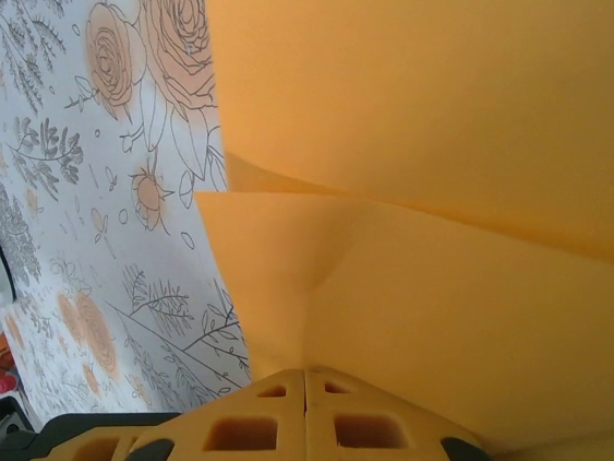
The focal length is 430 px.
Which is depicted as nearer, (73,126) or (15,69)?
(73,126)

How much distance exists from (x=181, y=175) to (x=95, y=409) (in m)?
0.221

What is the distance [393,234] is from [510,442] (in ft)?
0.115

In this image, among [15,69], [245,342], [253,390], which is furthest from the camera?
[15,69]

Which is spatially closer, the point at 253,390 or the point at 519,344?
the point at 519,344

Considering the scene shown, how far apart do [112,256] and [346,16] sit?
5.18 inches

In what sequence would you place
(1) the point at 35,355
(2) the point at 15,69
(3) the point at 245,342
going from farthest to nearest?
(1) the point at 35,355
(2) the point at 15,69
(3) the point at 245,342

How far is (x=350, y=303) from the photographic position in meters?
0.077

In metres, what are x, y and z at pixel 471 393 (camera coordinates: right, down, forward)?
(0.025, 0.025, 0.065)

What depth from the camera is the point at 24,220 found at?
246 mm

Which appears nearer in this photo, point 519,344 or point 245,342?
point 519,344

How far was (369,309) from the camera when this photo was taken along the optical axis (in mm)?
74

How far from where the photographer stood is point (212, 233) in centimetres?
10.2

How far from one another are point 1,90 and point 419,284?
223mm

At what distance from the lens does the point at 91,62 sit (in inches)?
4.91

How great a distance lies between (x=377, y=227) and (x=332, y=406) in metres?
0.032

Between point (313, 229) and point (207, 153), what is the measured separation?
34 millimetres

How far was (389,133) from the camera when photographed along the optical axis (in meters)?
0.062

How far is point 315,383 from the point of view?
0.269ft

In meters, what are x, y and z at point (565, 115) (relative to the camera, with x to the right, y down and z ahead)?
(0.028, -0.012, 0.046)

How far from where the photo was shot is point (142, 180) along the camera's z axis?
0.123 m

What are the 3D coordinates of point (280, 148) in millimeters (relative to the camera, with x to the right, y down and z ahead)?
(-5, -15, 78)

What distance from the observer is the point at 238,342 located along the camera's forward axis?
11.1 centimetres
